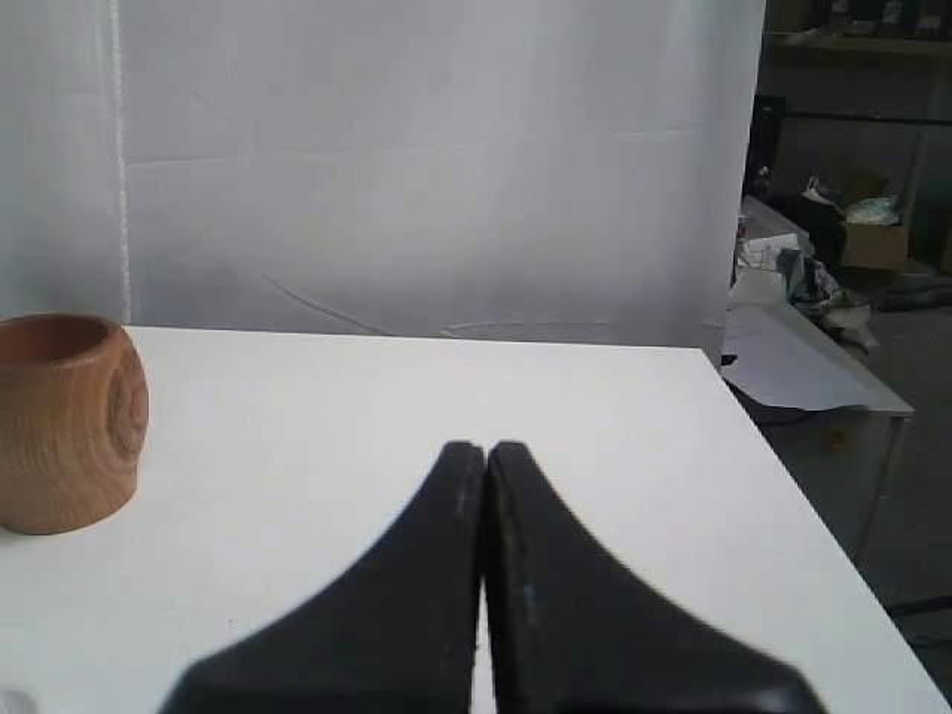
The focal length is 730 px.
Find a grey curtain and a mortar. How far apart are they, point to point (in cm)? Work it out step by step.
Grey curtain: pixel (433, 165), depth: about 77.4 cm
Mortar: pixel (67, 421), depth: about 41.2 cm
Offset across the image: about 28.9 cm
Depth offset = 77.4 - 41.2 = 36.2 cm
Distance = sqrt(offset across the image^2 + depth offset^2) = sqrt(28.9^2 + 36.2^2) = 46.3 cm
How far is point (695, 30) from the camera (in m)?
0.720
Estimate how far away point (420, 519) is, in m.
0.089
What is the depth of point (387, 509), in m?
0.475
